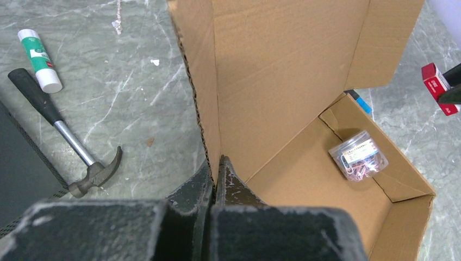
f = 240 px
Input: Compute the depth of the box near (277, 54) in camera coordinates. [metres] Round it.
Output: 0.16 m
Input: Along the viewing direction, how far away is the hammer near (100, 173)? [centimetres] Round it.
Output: 25 cm
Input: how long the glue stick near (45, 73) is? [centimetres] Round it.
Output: 8 cm
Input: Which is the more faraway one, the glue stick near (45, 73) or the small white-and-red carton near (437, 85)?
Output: the small white-and-red carton
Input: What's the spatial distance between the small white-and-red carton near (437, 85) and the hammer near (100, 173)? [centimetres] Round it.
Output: 43 cm
